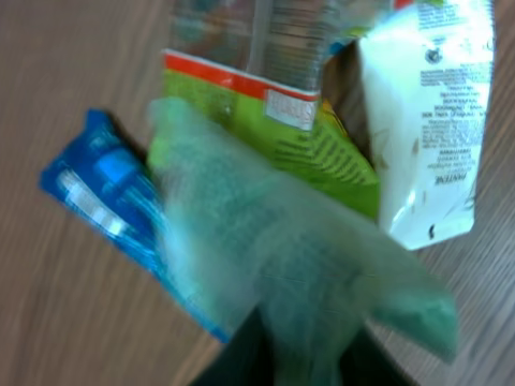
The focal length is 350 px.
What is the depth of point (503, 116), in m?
0.21
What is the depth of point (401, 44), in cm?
17.4
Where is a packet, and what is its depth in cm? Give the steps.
Position in the image: (426, 54)
Edges: (368, 124), (484, 124)
Apparent span = 484 - 368 = 116 px
Real span ≈ 6.0 cm
Depth = focal length × real span / apparent span = 350 × 6.0 / 116 = 18.1 cm
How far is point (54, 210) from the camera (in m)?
0.24
